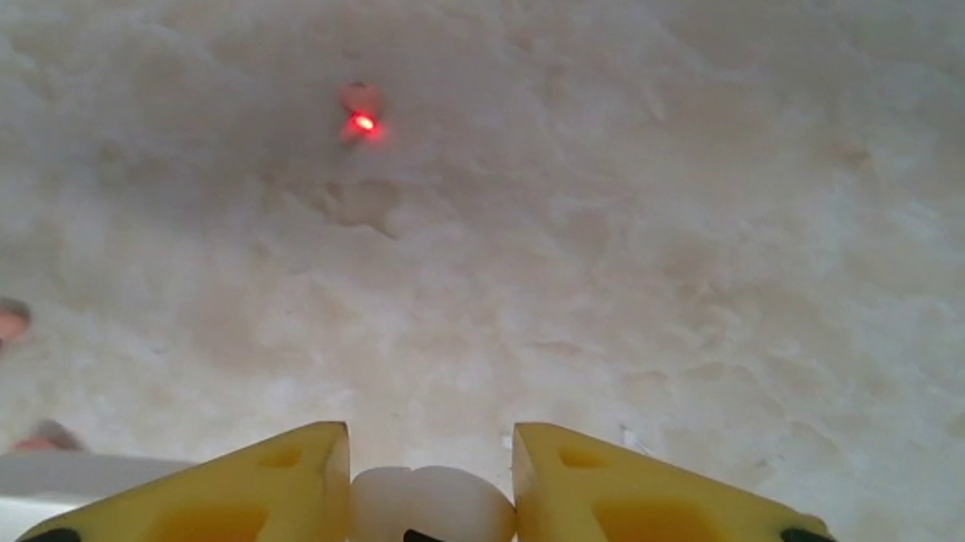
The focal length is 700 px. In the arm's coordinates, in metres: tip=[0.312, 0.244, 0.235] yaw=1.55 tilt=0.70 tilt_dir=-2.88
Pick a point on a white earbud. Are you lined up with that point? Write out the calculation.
White earbud: at (434, 523)
Where the gripper would land, going straight down: (433, 456)
Offset right in the image ≈ 0.001 m
Offset up in the image ≈ -0.007 m
Image right, in the arm's axes = (cos(yaw), sin(yaw)) = (cos(1.55), sin(1.55)) = (0.021, 1.000)
Image up, in the arm's axes = (-sin(yaw), cos(yaw)) = (-1.000, 0.021)
Move = offset right × image right + offset up × image up = 0.001 × (0.021, 1.000) + (-0.007) × (-1.000, 0.021) = (0.007, 0.001) m
Target = tip + move = (0.312, 0.244) + (0.007, 0.001) = (0.319, 0.245) m
Length of the move = √(0.007² + 0.001²) = 0.007 m
Lined up (within 0.02 m)? 0.007 < 0.02, so yes
